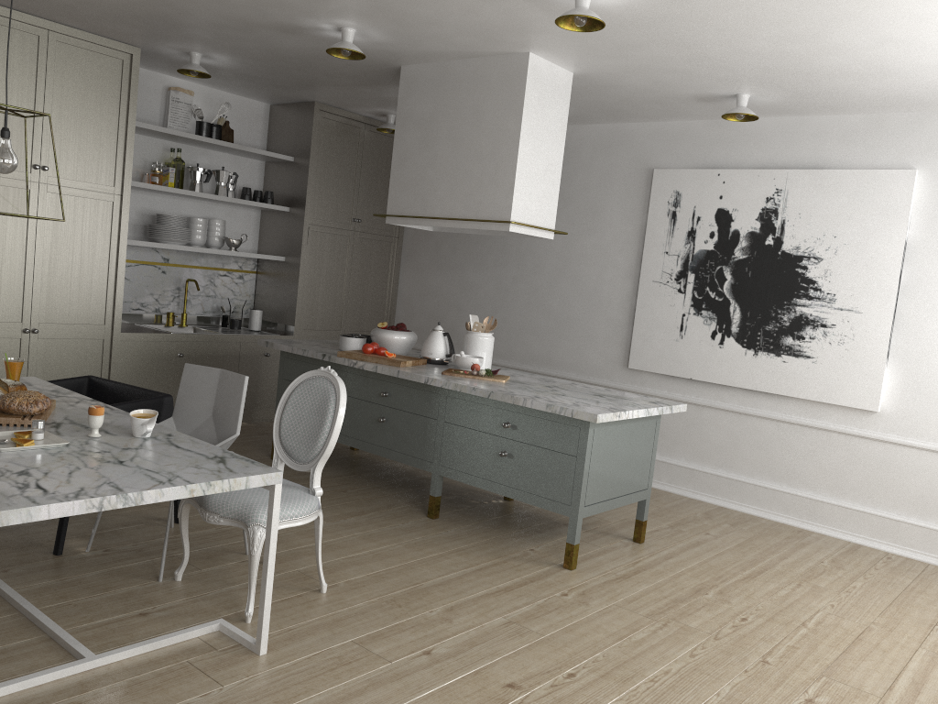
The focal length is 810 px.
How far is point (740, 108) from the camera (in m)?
4.369
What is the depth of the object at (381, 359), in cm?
445.4
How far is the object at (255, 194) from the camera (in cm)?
603.1
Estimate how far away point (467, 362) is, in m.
4.379
